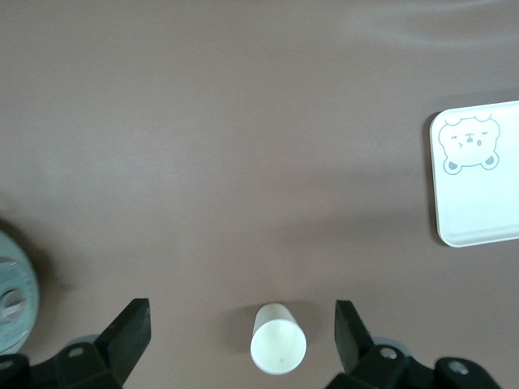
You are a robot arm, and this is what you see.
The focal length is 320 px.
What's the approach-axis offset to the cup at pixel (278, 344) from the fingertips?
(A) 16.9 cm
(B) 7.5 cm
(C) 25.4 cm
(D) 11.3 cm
(C) 25.4 cm
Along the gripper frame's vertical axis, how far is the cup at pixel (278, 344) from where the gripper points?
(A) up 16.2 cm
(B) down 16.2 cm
(B) down 16.2 cm
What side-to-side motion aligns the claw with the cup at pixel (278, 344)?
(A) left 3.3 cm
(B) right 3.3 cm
(B) right 3.3 cm
